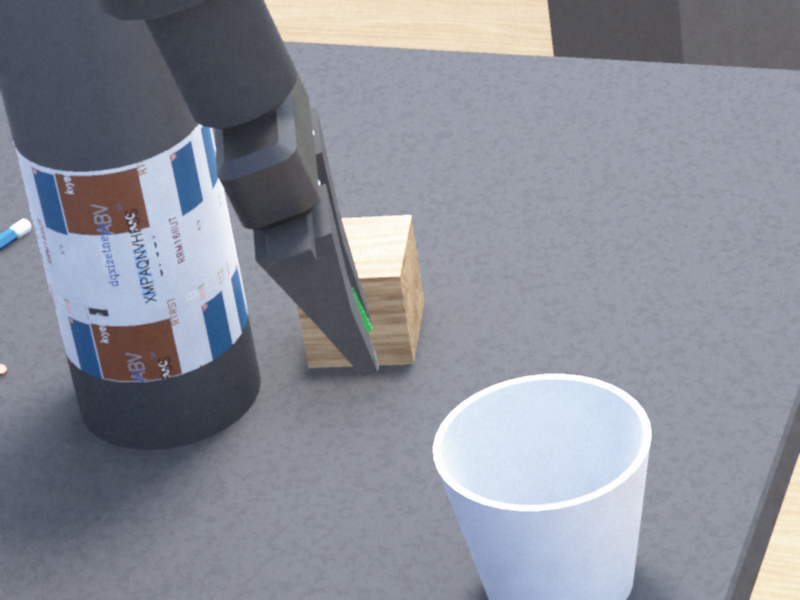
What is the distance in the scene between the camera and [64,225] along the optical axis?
1.22 metres

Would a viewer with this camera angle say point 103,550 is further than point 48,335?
No

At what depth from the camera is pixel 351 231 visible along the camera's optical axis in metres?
1.32

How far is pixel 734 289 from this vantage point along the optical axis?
1327 millimetres

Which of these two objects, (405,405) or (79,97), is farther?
(405,405)

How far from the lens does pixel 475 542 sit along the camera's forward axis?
112.5 centimetres

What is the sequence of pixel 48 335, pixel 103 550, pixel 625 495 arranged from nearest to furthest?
pixel 625 495, pixel 103 550, pixel 48 335

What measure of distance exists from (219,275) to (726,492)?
0.820 ft

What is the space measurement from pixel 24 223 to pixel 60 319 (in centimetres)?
19.2

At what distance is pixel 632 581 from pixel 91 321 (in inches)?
10.89

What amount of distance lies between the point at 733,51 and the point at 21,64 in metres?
1.58

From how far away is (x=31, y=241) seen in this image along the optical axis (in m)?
1.45

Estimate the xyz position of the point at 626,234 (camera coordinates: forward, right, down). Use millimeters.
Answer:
(1378, 114, -33)

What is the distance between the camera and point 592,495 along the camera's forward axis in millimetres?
1092

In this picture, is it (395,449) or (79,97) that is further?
(395,449)

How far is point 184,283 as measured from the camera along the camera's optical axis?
4.058ft

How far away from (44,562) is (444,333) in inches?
9.10

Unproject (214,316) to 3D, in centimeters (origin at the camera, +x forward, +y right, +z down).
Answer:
(125.7, -8.5, 0.8)

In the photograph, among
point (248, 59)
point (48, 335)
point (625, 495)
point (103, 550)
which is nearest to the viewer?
point (248, 59)

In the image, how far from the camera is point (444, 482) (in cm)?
111.7

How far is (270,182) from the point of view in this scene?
3.068 feet

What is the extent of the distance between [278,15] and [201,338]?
6.854 feet

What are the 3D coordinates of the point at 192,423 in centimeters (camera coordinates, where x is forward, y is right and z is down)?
(127.6, -9.7, 5.7)
